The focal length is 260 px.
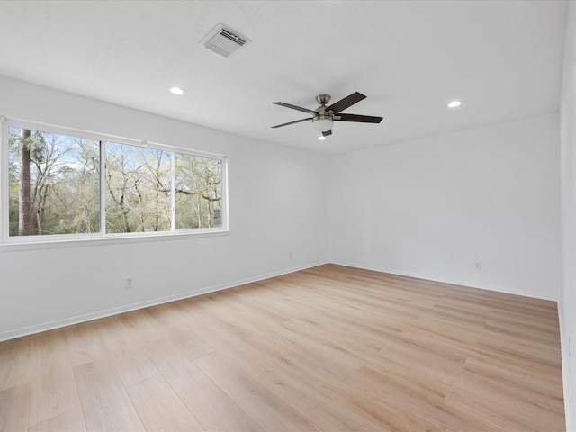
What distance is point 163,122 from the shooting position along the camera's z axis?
11.3 feet

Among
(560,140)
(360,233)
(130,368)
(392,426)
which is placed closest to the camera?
(392,426)

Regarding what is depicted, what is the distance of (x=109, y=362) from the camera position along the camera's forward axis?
2.09 metres

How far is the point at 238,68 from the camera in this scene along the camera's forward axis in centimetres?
227

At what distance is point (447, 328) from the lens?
264cm

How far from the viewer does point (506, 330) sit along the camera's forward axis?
259 cm

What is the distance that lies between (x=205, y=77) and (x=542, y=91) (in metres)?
3.53

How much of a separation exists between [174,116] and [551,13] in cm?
370

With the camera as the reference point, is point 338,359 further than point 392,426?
Yes

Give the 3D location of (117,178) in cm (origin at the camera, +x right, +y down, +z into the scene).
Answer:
(-213, -47, 319)

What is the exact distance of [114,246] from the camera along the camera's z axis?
10.0 feet

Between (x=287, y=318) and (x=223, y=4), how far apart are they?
2852 mm

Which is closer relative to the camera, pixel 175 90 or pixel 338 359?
pixel 338 359

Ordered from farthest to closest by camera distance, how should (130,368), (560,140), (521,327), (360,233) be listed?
(360,233) → (560,140) → (521,327) → (130,368)

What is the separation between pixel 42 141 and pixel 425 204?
539 cm

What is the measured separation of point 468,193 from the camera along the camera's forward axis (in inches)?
161

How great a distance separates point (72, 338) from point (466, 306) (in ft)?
14.4

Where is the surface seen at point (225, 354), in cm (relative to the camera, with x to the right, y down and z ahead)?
(-54, 120, 221)

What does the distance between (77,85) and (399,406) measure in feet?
12.8

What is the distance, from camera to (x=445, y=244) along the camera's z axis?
170 inches

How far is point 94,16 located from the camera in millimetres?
1670

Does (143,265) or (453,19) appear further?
(143,265)

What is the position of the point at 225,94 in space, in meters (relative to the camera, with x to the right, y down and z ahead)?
(-0.68, -1.32, 2.76)
